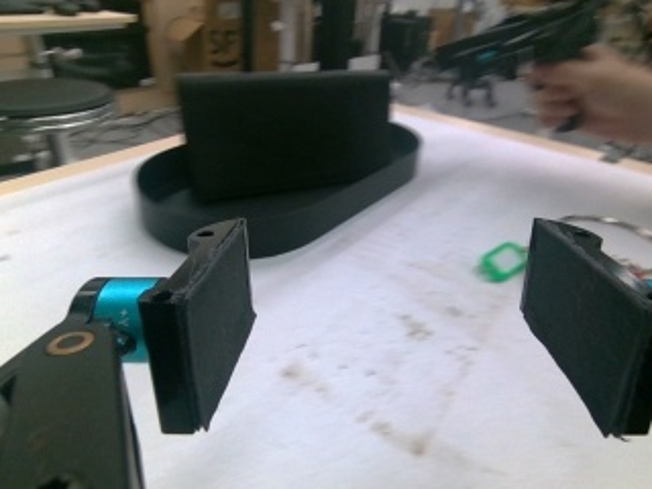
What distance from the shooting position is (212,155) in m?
0.360

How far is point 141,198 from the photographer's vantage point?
0.991 ft

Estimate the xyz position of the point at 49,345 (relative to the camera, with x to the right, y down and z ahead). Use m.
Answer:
(-0.041, 0.015, 0.068)

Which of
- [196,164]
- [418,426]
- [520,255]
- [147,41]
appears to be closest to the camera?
[418,426]

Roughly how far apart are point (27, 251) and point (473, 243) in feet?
1.016

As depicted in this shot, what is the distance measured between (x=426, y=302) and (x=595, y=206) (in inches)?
9.50

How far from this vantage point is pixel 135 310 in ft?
0.267

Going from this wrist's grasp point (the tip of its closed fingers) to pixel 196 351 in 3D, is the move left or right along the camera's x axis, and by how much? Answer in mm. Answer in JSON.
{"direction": "left", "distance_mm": 38}

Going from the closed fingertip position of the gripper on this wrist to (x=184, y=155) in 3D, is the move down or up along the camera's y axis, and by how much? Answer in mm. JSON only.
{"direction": "up", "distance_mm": 84}

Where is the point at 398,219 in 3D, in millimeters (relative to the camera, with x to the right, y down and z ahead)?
(60, -21, 360)

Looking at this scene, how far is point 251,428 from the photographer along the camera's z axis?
0.628 feet

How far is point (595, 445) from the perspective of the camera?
18.9 cm

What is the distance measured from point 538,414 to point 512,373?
2.5 centimetres

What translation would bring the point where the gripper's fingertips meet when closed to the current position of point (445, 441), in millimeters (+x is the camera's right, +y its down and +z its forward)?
(36, 78, 76)

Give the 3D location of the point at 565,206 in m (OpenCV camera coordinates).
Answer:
(0.221, -0.035, 0.396)

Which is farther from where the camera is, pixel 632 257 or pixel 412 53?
pixel 412 53

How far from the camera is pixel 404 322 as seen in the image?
25.3 cm

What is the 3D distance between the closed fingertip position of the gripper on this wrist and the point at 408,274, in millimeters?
187

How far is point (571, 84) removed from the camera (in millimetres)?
375

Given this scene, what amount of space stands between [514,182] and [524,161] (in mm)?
70

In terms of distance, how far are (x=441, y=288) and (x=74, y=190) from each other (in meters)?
0.307

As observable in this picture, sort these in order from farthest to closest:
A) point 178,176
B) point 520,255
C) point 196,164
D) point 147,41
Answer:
1. point 147,41
2. point 178,176
3. point 196,164
4. point 520,255

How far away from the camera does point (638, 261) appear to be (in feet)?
1.049

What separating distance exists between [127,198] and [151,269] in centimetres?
10.9

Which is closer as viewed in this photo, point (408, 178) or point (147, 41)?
point (408, 178)

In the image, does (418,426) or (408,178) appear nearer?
(418,426)

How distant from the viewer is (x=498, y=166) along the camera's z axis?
47.6 centimetres
